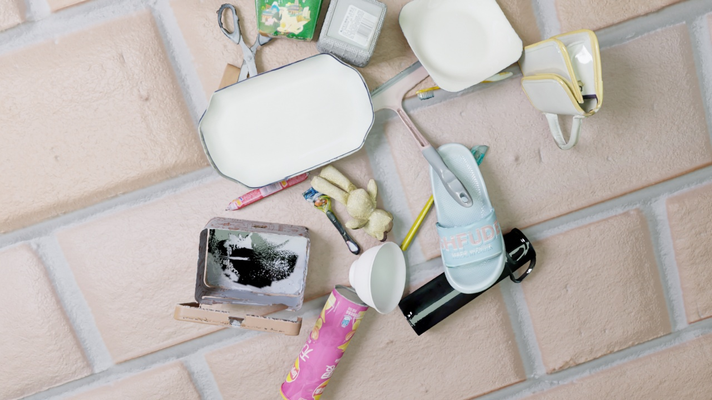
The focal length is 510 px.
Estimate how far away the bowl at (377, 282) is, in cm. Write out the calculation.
Opposite edges: (384, 242), (384, 314)
Physical size across the view ≈ 12.0 cm
Size in pixels = 314 - 242 = 72 px
Depth = focal length * physical size / size in pixels = 510 * 12.0 / 72 = 85.0 cm
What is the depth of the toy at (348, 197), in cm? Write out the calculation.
Opposite edges: (323, 167), (385, 240)
Physical size across the view ≈ 15.7 cm
Size in pixels = sqrt((385 - 323)^2 + (240 - 167)^2) = 96 px
Depth = focal length * physical size / size in pixels = 510 * 15.7 / 96 = 83.4 cm
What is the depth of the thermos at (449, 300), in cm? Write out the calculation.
Opposite edges: (407, 322), (531, 245)
Physical size across the view ≈ 25.0 cm
Size in pixels = sqrt((531 - 407)^2 + (322 - 245)^2) = 146 px
Depth = focal length * physical size / size in pixels = 510 * 25.0 / 146 = 87.3 cm
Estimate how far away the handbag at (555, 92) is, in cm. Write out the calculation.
Opposite edges: (562, 34), (562, 149)
Physical size across the view ≈ 17.7 cm
Size in pixels = 149 - 34 = 115 px
Depth = focal length * physical size / size in pixels = 510 * 17.7 / 115 = 78.5 cm
